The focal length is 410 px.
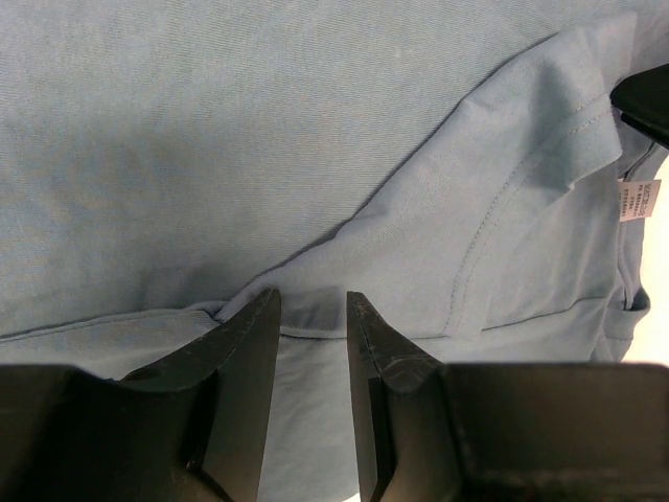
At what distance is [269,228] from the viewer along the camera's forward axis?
0.149 metres

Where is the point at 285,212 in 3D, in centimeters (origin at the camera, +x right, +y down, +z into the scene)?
(-1.5, -1.5, 14.9)

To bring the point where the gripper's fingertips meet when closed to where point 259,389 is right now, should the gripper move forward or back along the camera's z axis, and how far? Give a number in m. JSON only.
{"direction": "back", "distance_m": 0.041}

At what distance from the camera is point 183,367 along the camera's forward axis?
7.9 centimetres

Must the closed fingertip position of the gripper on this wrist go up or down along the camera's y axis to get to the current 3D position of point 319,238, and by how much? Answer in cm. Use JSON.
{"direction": "up", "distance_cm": 2.3}

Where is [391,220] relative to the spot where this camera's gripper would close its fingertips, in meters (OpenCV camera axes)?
(0.031, -0.031, 0.013)

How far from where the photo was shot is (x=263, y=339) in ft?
0.380

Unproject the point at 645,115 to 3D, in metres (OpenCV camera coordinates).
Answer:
(0.132, -0.058, 0.168)

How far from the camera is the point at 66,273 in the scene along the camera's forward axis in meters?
0.124

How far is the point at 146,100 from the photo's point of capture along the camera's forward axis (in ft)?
0.391

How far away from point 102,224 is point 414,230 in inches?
4.52

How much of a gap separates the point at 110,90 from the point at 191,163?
0.097 feet

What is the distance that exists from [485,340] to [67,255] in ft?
0.627

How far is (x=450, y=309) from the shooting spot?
19.6 cm

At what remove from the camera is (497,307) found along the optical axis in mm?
212

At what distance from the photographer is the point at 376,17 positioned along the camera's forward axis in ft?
0.462

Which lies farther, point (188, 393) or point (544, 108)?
point (544, 108)

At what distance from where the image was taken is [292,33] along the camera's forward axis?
0.428ft

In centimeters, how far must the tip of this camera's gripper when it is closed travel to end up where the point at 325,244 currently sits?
2.4

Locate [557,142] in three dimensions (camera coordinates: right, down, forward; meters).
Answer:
(0.095, -0.046, 0.166)

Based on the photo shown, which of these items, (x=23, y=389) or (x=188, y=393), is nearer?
(x=23, y=389)

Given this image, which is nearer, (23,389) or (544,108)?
(23,389)

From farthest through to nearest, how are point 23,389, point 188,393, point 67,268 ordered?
1. point 67,268
2. point 188,393
3. point 23,389

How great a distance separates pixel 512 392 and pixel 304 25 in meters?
0.132

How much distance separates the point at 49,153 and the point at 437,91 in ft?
0.442

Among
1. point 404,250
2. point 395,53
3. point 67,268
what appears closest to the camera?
point 67,268
